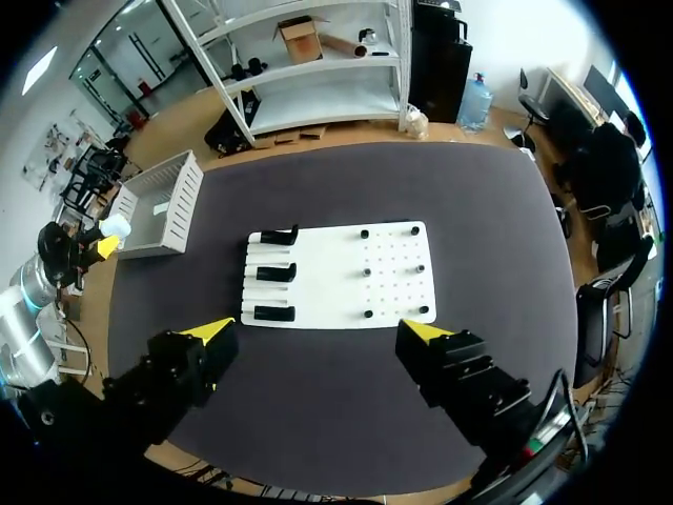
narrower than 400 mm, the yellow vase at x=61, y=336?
yellow vase not found
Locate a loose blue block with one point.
loose blue block not found
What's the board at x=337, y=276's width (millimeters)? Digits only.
159
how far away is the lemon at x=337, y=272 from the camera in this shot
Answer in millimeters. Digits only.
not found
